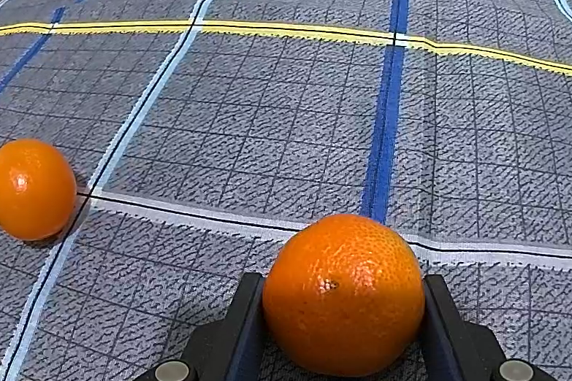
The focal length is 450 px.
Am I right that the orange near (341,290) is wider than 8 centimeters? no
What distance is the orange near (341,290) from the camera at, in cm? approximately 9.6 centimeters
